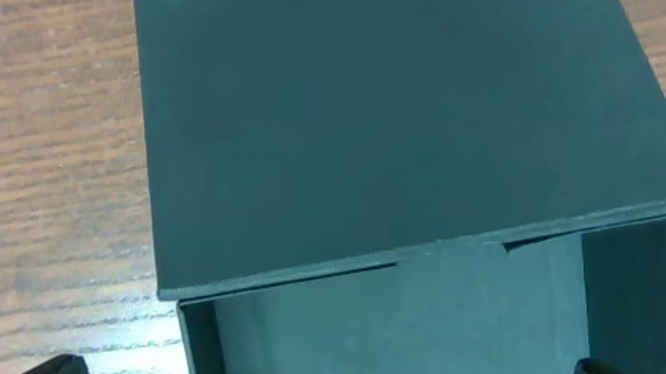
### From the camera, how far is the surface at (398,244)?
17.6 centimeters, roughly.

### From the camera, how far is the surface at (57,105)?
23.5 centimeters, roughly.

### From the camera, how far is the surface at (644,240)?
22.0 centimeters, roughly.

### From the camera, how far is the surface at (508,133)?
19.2 centimeters, roughly.

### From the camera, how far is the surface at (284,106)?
19.3 centimeters, roughly.

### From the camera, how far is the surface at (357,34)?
20.6 centimeters, roughly.

